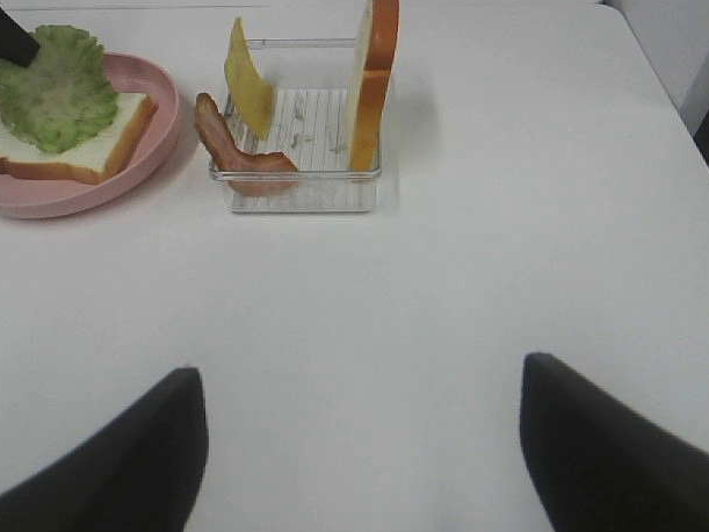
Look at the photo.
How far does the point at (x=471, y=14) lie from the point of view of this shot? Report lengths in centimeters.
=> 64.9 cm or so.
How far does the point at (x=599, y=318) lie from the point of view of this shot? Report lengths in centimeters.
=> 40.3 cm or so.
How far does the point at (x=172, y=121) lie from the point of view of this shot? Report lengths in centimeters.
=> 50.1 cm or so.
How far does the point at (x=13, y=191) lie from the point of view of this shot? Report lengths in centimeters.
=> 49.0 cm or so.
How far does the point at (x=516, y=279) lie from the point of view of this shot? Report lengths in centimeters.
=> 42.6 cm or so.
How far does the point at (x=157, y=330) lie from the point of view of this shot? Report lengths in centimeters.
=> 40.9 cm or so.
